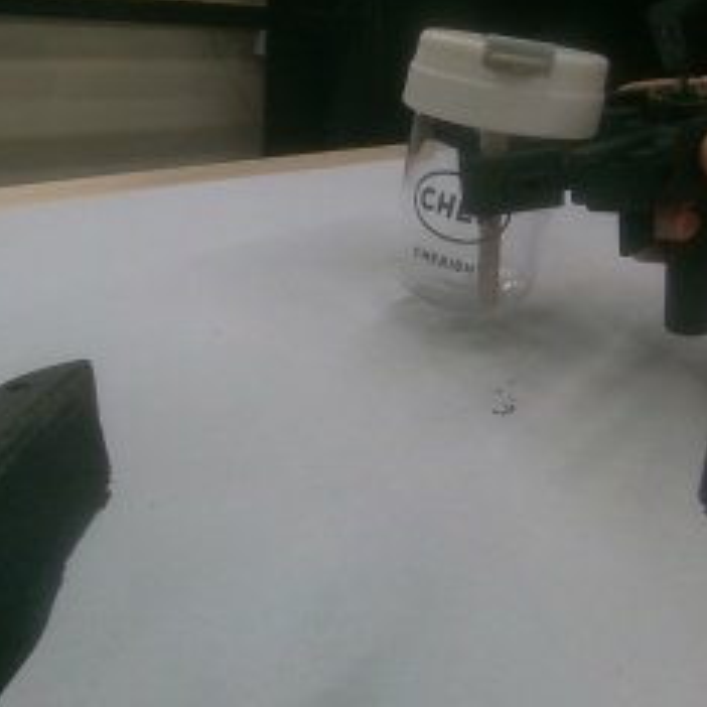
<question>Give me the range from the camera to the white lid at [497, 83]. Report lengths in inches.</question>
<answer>9.9 in</answer>
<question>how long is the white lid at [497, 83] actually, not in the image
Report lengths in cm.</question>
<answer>7.7 cm</answer>
